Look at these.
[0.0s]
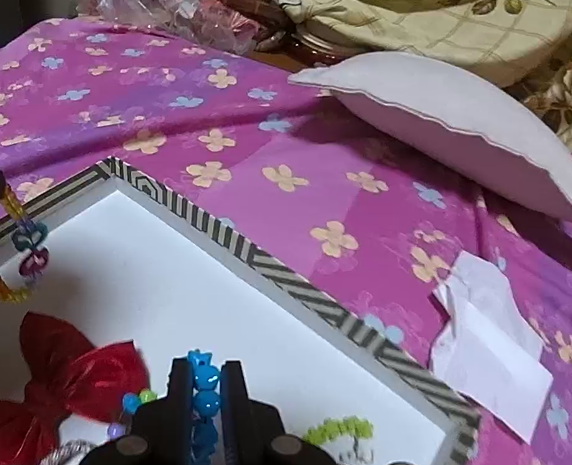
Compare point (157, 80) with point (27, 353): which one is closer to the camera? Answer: That's point (27, 353).
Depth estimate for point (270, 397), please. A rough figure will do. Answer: Around 21 cm.
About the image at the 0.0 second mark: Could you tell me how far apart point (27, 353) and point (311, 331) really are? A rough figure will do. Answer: About 17 cm.
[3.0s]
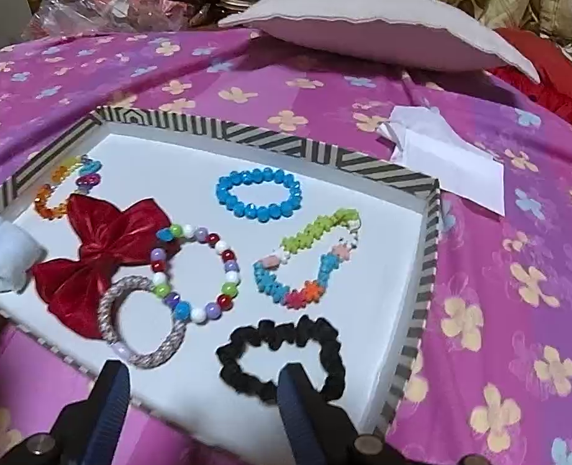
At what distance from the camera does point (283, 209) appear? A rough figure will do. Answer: 28 cm from the camera.
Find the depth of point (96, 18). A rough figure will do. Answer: It's 72 cm away.
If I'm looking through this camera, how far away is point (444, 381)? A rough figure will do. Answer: Close to 20 cm.
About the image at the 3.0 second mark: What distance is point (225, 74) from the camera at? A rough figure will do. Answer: Approximately 48 cm.
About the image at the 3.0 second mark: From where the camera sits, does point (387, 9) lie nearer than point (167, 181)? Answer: No.
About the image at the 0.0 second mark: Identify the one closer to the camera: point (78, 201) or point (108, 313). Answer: Point (108, 313) is closest.
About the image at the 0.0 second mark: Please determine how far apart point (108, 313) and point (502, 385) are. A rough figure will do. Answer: Approximately 29 cm.
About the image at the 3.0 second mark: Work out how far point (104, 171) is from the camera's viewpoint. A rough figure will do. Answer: Its depth is about 32 cm.
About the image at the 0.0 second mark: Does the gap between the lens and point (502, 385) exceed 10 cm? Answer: Yes.
